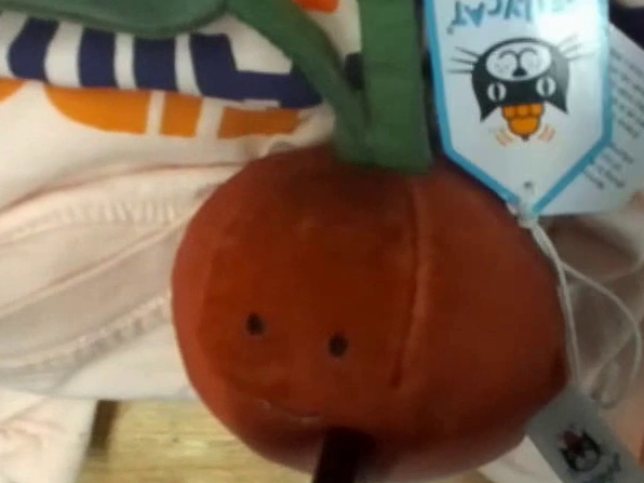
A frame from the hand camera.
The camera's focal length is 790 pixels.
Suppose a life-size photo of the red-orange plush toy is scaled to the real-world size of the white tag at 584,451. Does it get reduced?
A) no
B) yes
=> B
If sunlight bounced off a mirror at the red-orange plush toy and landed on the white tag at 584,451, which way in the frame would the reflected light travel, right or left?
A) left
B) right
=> B
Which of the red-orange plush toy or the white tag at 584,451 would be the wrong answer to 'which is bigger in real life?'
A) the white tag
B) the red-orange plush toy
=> A
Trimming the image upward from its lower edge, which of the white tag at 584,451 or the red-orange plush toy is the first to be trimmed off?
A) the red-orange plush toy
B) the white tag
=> B
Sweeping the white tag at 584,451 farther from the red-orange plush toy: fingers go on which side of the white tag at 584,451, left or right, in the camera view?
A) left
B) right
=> A
